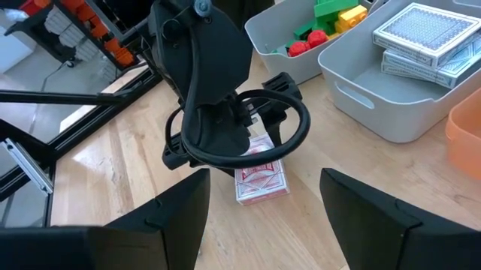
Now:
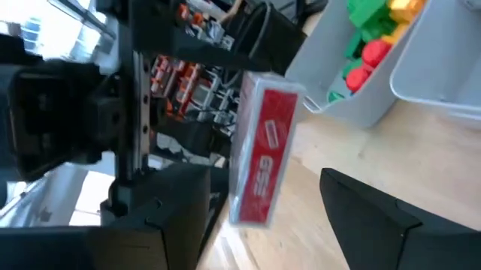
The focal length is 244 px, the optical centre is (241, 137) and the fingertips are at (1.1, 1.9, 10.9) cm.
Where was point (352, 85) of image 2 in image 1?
[293, 51]
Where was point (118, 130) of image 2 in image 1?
out of view
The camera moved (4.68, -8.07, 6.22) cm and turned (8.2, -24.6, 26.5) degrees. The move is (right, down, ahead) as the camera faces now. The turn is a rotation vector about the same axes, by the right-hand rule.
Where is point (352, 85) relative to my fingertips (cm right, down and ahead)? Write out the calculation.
Match in image 1: (293, 51)
Lens distortion: small
Without the rotation = (293, 51) rotated by (-8.2, 24.6, -26.5) degrees = (366, 36)
Shift in y = 36 - 85 = -49 px
Pixels from centre = 36 - 137 = -101 px
Depth = (focal length * move down - pixels from centre * move ahead) / shift = (244 * (-8.07) - (-101) * 6.22) / (-49) = (-1969.08 - (-628.22)) / (-49) = -1340.86 / (-49) = 27.4 cm
Right of the camera ≈ 12.6 cm
Down from the camera ≈ -5.8 cm
From the fingertips = (right, down, depth) - fingertips = (12.6, -5.8, 27.4) - (1.1, 1.9, 10.9) = (11.5, -7.7, 16.5) cm
Between the fingers? no
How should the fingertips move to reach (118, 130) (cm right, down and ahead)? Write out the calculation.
Match in image 1: out of view, so can't triangulate
Estimated depth ≈ 14.5 cm
Right of the camera = (x - centre x) * depth / focal length = (118 - 241) * 14.5 / 244 = -7.3 cm
Down from the camera = (y - centre y) * depth / focal length = (130 - 137) * 14.5 / 244 = -0.4 cm
From the fingertips = (right, down, depth) - fingertips = (-7.3, -0.4, 14.5) - (1.1, 1.9, 10.9) = (-8.4, -2.3, 3.6) cm
Between the fingers? no
